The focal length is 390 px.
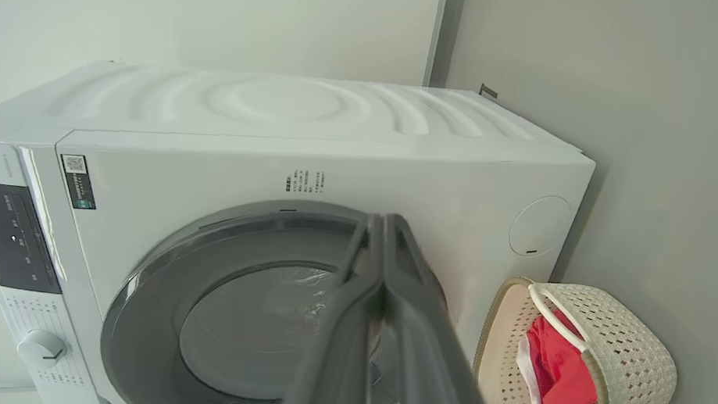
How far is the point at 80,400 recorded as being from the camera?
550mm

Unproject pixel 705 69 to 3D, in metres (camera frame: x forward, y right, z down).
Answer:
(0.419, 0.401, -0.155)

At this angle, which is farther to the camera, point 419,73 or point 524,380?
point 419,73

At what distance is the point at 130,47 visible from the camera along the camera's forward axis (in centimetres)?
93.6

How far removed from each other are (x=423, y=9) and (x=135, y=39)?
711 millimetres

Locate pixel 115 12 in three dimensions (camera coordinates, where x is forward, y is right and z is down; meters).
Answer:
(0.898, -0.566, -0.440)

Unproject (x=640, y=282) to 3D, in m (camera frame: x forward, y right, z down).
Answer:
(0.506, 0.393, 0.112)

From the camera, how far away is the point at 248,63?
1.002m

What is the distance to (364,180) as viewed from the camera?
48.2 cm

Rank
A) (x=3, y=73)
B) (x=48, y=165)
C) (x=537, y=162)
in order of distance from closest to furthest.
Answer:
(x=48, y=165) → (x=537, y=162) → (x=3, y=73)

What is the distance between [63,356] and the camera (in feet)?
1.676

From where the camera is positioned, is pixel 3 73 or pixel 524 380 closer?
pixel 524 380

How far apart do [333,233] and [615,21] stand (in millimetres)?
522

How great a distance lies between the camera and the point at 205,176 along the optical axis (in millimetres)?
465

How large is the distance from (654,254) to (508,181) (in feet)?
0.722

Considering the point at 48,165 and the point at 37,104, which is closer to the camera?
the point at 48,165

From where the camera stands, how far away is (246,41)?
38.67 inches

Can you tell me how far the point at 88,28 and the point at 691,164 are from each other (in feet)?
3.923

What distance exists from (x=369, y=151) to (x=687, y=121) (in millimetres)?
388

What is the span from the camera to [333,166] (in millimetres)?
471

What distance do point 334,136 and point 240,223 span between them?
16.9 cm

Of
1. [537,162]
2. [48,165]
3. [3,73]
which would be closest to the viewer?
[48,165]

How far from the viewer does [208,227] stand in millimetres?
461
